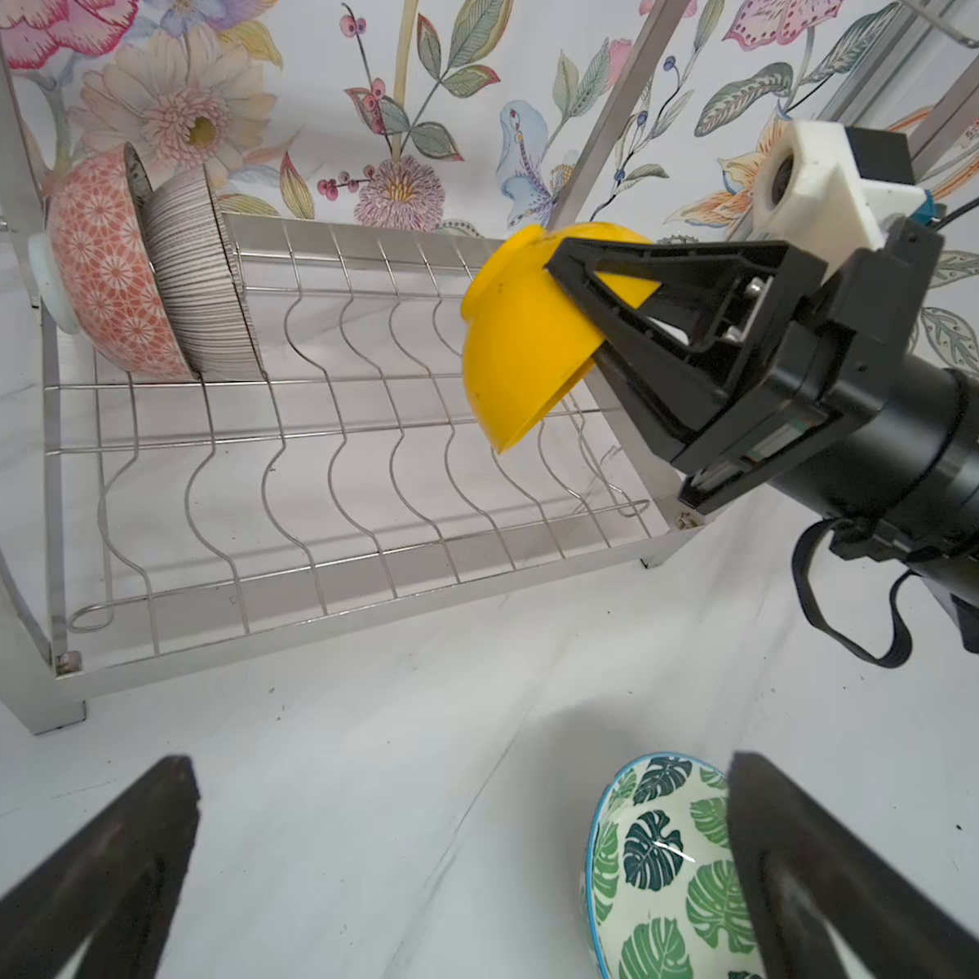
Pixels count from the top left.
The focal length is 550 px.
How far from the tips of my gripper is the green leaf-print bowl at [664, 874]? Give it in mm. Reply in plain English. The green leaf-print bowl at [664, 874] lies roughly 269 millimetres from the fingertips.
What is the depth gap between the gripper fingertips and the orange-yellow bowl at [521, 356], along the approach direction only? Give it in mm. Reply in plain English. Projected onto the approach axis, the distance from the fingertips to the orange-yellow bowl at [521, 356] comes to 137 millimetres.
what sideways move puts the gripper in line with the orange-yellow bowl at [521, 356]? Give it in mm. Reply in plain English. Seen from the wrist camera, the orange-yellow bowl at [521, 356] is offset from the fingertips by 21 millimetres right.
